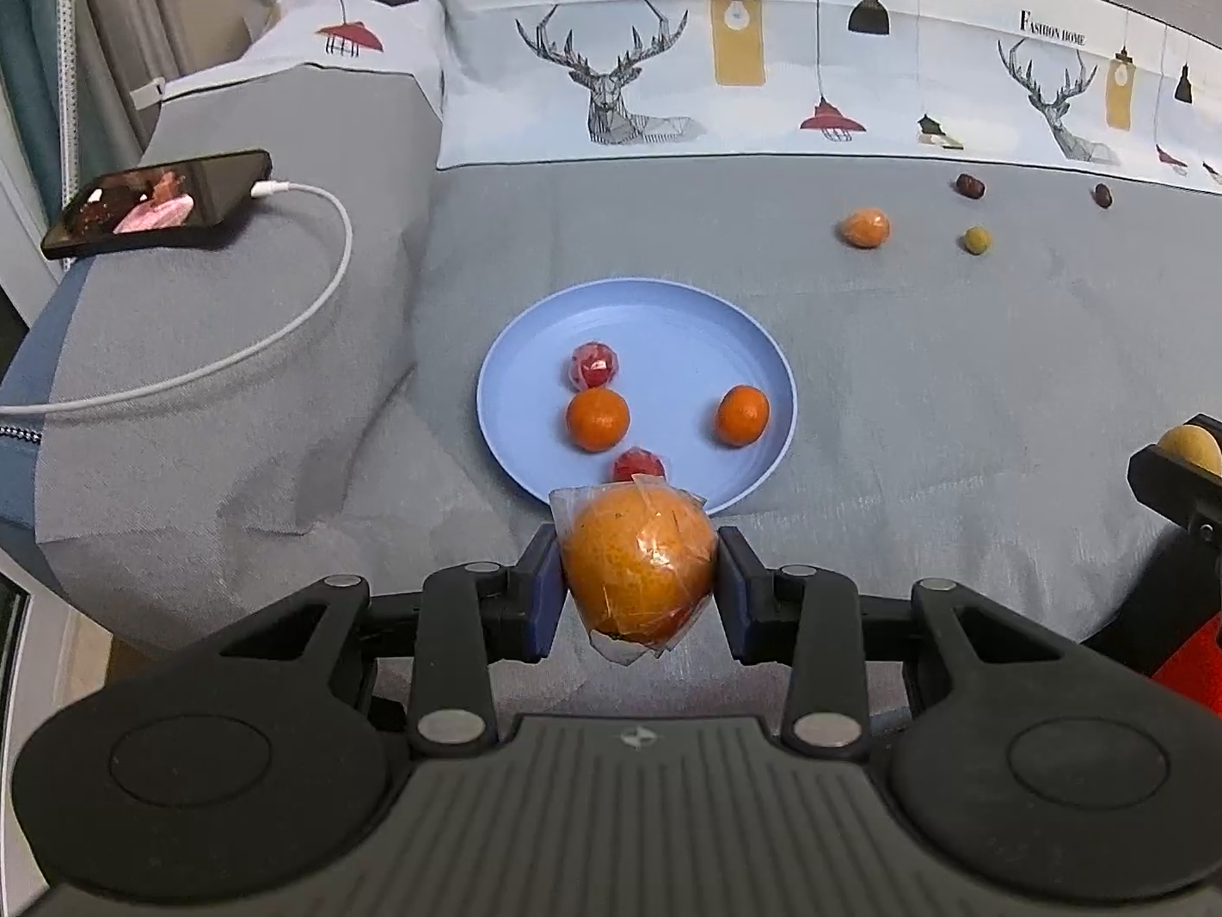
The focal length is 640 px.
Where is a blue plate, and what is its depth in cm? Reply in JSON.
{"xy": [525, 345], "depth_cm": 42.9}
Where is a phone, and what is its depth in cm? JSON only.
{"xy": [160, 203], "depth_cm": 27.9}
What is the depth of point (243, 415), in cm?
24.0
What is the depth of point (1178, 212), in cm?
62.1
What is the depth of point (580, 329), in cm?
44.6
